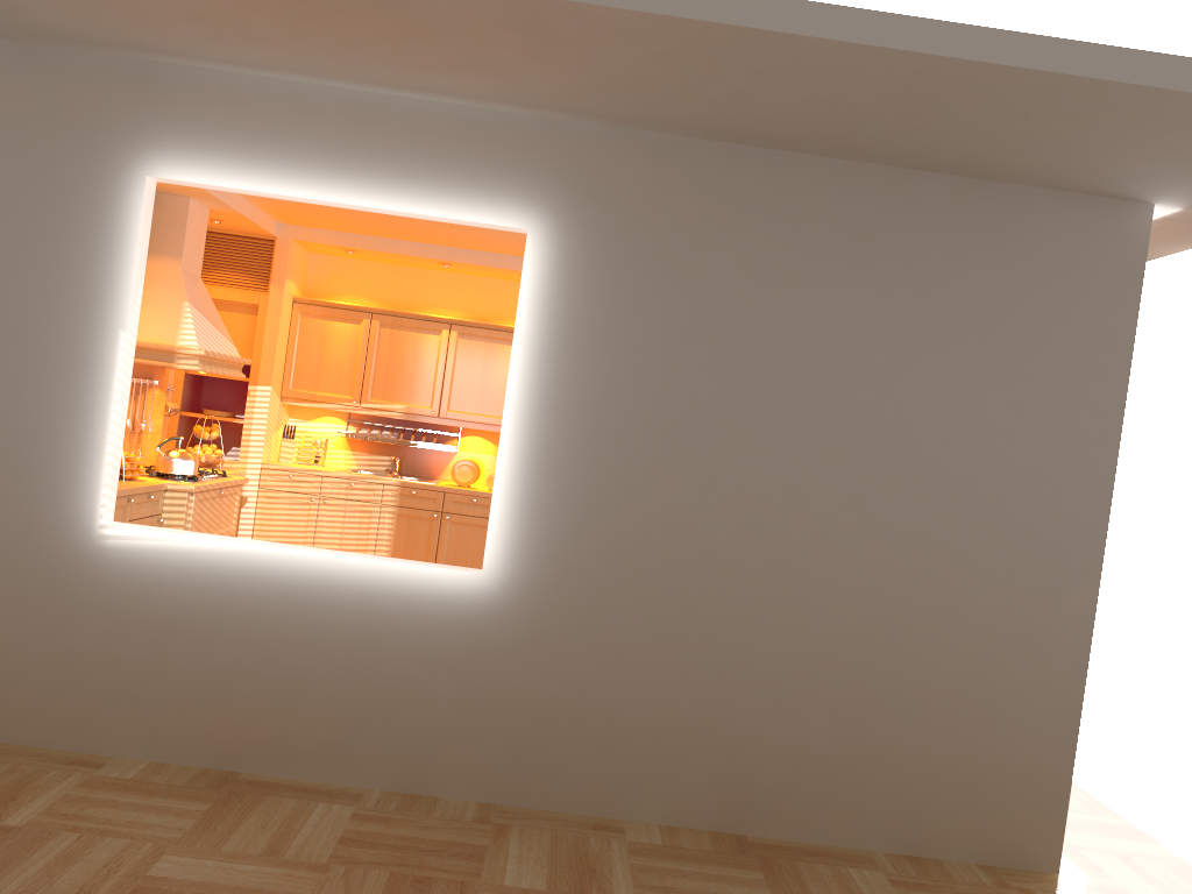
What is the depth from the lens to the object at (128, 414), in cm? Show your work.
Edges: (132, 379), (128, 431)
Actual size across the line of sight ~ 31.5 cm
Apparent size = sqrt((132 - 128)**2 + (431 - 379)**2) = 52 px
Focal length ~ 1030 px
Distance from the camera = focal length * actual size / apparent size = 1030 * 31.5 / 52 = 623.9 cm
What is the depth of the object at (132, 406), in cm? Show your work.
Edges: (132, 379), (130, 427)
Actual size across the line of sight ~ 29.6 cm
Apparent size = sqrt((132 - 130)**2 + (427 - 379)**2) = 48 px
Distance from the camera = focal length * actual size / apparent size = 1030 * 29.6 / 48 = 635.2 cm
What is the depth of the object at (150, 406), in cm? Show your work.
Edges: (153, 381), (147, 431)
Actual size across the line of sight ~ 32.9 cm
Apparent size = sqrt((153 - 147)**2 + (431 - 381)**2) = 50 px
Distance from the camera = focal length * actual size / apparent size = 1030 * 32.9 / 50 = 677.7 cm
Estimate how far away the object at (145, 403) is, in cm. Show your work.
Edges: (149, 382), (141, 431)
Actual size across the line of sight ~ 31.6 cm
Apparent size = sqrt((149 - 141)**2 + (431 - 382)**2) = 50 px
Distance from the camera = focal length * actual size / apparent size = 1030 * 31.6 / 50 = 651.0 cm
